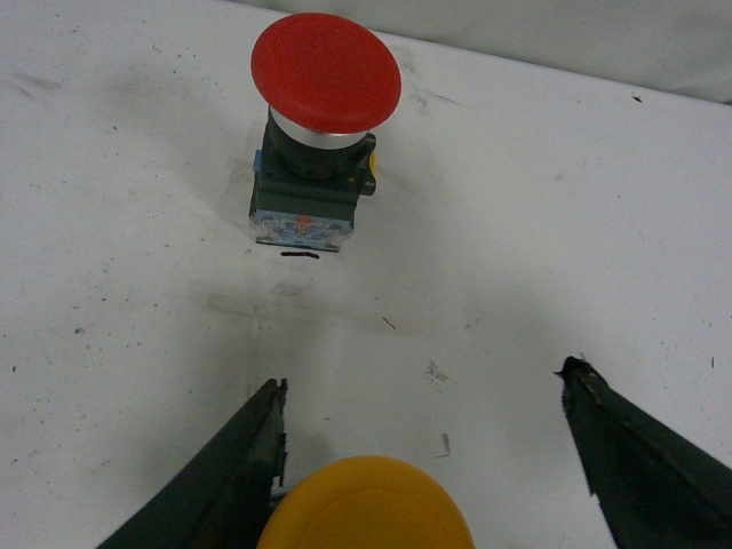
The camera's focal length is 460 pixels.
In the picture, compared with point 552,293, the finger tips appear lower.
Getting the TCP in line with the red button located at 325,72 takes 18 mm to the left and 58 mm up.
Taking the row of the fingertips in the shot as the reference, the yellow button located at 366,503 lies below it.
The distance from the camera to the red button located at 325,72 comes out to 113 mm.
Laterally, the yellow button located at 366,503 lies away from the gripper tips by 8 mm to the left.
